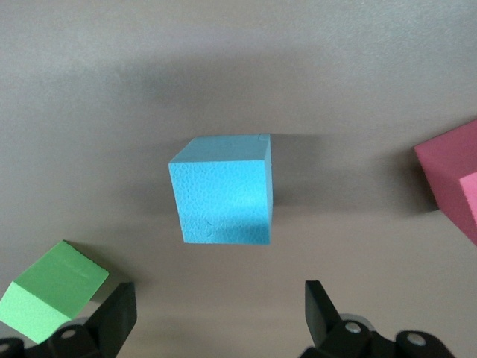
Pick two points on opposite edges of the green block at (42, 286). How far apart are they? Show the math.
Real size ≈ 6.0 cm
Edge pixels: (24, 271), (76, 315)
Apparent size = sqrt((76 - 24)^2 + (315 - 271)^2) = 68 px
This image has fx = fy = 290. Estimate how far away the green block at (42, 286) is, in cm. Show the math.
Distance = focal length * real size / apparent size = 290 * 6.0 / 68 = 25.6 cm
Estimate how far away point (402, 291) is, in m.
0.260
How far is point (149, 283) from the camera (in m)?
0.300
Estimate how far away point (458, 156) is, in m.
0.170
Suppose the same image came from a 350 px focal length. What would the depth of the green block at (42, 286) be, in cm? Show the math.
Distance = focal length * real size / apparent size = 350 * 6.0 / 68 = 30.9 cm
